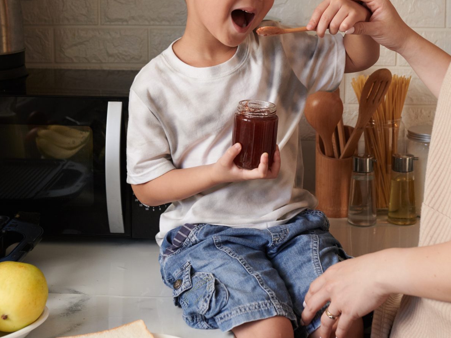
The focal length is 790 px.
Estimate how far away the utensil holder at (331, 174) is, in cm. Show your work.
Edge pixels: (319, 140), (319, 209)
Physical size across the line of sight ≈ 15.7 cm
Size in the image = 209 − 140 = 69 px
Distance from the camera = focal length × physical size / size in the image = 790 × 15.7 / 69 = 179.8 cm
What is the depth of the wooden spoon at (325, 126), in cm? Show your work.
Edge pixels: (329, 91), (324, 155)
Physical size across the line of sight ≈ 13.1 cm
Size in the image = √((329 − 324)² + (155 − 91)²) = 64 px
Distance from the camera = focal length × physical size / size in the image = 790 × 13.1 / 64 = 161.7 cm
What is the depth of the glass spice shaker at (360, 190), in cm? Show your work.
Edge pixels: (362, 154), (361, 226)
Physical size across the line of sight ≈ 15.7 cm
Size in the image = √((362 − 361)² + (226 − 154)²) = 72 px
Distance from the camera = focal length × physical size / size in the image = 790 × 15.7 / 72 = 172.3 cm
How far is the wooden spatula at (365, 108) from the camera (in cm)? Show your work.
Edge pixels: (384, 68), (341, 157)
Physical size across the line of sight ≈ 21.2 cm
Size in the image = √((384 − 341)² + (157 − 68)²) = 99 px
Distance from the camera = focal length × physical size / size in the image = 790 × 21.2 / 99 = 169.2 cm
